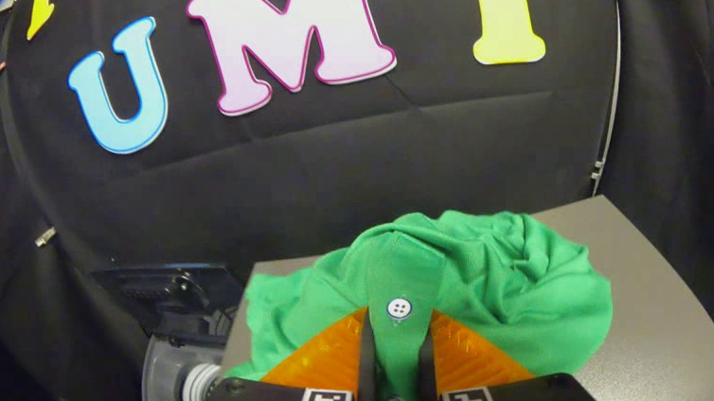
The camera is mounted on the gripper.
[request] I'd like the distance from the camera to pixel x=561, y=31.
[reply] 42.7 centimetres
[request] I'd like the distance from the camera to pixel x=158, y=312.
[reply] 42.3 centimetres
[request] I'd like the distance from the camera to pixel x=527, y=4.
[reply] 40.5 centimetres
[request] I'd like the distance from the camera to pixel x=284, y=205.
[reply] 69.0 centimetres
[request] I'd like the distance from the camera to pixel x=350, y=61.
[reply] 51.5 centimetres
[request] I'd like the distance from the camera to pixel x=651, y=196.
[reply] 44.9 centimetres
